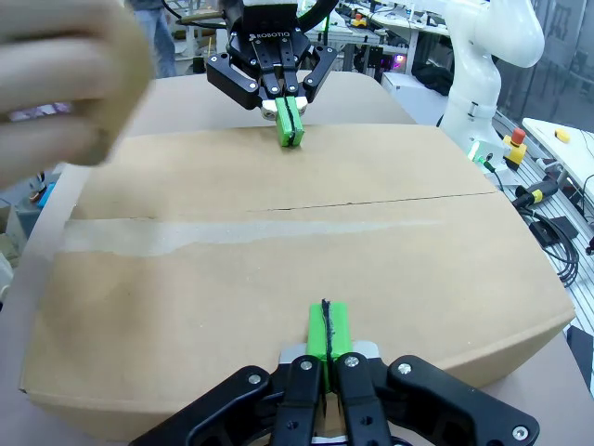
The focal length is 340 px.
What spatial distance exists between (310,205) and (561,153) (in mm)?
945

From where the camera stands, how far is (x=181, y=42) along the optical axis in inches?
145.88

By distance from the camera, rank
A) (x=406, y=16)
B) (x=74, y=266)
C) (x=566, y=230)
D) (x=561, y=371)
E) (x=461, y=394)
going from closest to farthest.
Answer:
1. (x=461, y=394)
2. (x=74, y=266)
3. (x=561, y=371)
4. (x=566, y=230)
5. (x=406, y=16)

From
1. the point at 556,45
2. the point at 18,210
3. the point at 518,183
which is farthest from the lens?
the point at 556,45

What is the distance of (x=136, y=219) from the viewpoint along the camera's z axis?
211 mm

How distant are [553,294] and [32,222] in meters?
1.510

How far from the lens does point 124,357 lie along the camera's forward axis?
14.2 centimetres

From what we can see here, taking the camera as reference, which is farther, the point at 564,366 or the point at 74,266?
the point at 564,366

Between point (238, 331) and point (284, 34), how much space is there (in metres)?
0.276

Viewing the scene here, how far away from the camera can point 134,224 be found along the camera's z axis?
20.7cm

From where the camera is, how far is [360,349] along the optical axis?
4.58 inches

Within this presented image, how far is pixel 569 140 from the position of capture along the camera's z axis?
81.8 cm

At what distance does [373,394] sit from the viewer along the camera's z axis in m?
0.088

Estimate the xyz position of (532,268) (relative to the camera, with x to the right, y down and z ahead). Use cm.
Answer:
(17.0, 2.9, 19.7)

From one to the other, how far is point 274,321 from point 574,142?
121.3 cm

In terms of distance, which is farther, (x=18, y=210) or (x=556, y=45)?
(x=556, y=45)

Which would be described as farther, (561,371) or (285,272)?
(561,371)

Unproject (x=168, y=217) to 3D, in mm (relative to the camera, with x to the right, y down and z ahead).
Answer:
(-84, -6, 214)

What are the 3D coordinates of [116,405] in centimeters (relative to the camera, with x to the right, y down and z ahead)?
(-8.3, 8.3, 12.5)

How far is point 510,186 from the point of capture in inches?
27.35

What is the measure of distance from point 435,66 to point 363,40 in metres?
0.514

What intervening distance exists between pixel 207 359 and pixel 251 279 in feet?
0.169

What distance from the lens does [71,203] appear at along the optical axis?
36.9cm
